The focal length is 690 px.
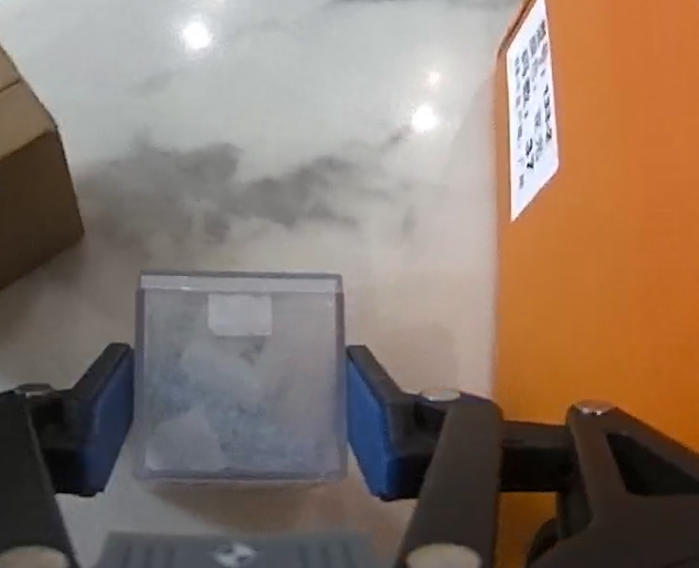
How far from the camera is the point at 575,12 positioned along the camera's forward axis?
18.5cm

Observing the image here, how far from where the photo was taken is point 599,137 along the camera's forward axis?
6.54 inches

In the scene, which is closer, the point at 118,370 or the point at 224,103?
the point at 118,370

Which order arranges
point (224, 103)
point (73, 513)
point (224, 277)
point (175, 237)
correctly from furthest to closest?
point (224, 103)
point (175, 237)
point (73, 513)
point (224, 277)

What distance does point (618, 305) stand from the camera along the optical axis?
146 mm

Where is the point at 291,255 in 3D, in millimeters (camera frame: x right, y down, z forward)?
(-17, -8, 211)

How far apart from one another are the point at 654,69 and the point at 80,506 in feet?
0.58

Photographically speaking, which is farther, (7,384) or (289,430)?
(7,384)

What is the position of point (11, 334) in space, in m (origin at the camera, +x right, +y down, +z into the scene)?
(-0.094, 0.016, 0.183)

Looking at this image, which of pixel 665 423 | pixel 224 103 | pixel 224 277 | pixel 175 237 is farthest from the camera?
pixel 224 103

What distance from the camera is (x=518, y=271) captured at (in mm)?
206

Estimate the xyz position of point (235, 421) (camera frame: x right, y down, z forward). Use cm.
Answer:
(-2.1, 2.7, 13.4)

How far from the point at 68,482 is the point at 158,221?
0.407 feet

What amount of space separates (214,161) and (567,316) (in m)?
0.12

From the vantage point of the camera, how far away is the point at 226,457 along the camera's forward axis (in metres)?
0.13

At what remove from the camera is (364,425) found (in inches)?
4.71

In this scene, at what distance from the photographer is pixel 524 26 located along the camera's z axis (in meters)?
0.23

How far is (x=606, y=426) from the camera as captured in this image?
9.0cm

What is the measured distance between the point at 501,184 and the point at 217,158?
0.310ft

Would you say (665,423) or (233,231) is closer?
(665,423)

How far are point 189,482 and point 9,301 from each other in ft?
0.30

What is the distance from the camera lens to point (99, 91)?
0.715ft

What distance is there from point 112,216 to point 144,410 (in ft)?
0.29
